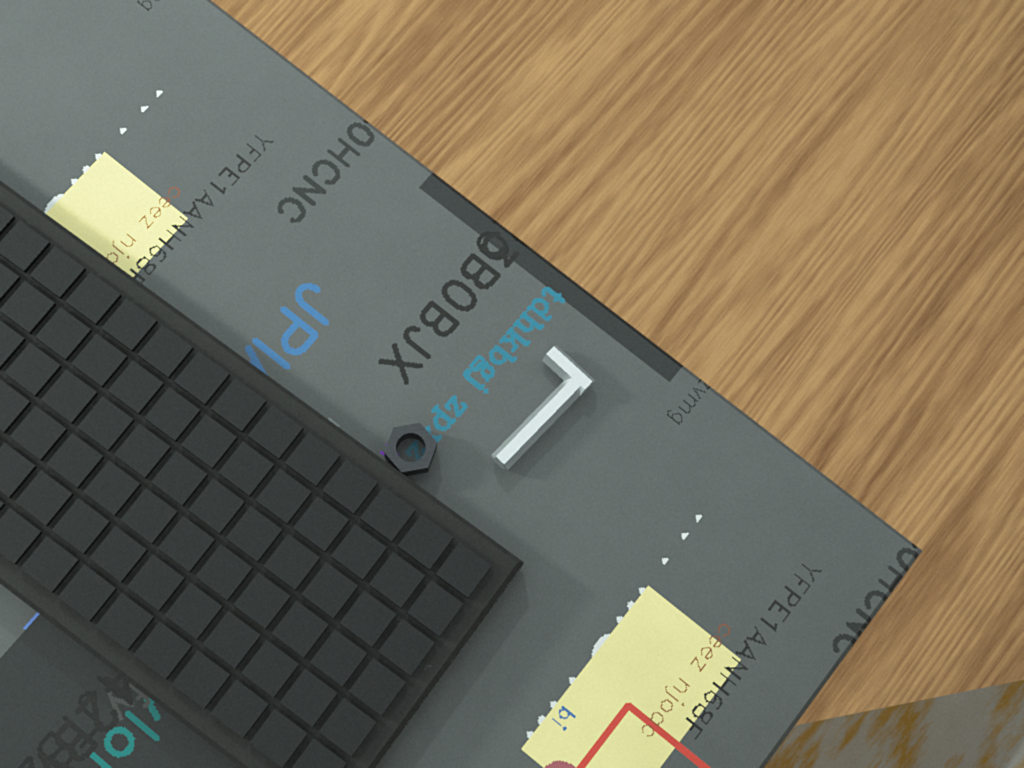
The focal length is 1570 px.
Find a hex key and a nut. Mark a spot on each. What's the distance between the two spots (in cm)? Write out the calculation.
Hex key: pixel (547, 408), depth ~ 65.3 cm
Nut: pixel (407, 434), depth ~ 64.7 cm
Gap across the image ~ 5.9 cm
Depth gap = 65.3 - 64.7 = 0.6 cm
Total distance = sqrt(gap across the image**2 + depth gap**2) = sqrt(5.9**2 + 0.6**2) = 5.9 cm
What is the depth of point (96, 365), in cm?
63.9
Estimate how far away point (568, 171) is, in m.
1.707
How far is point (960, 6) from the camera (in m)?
1.785
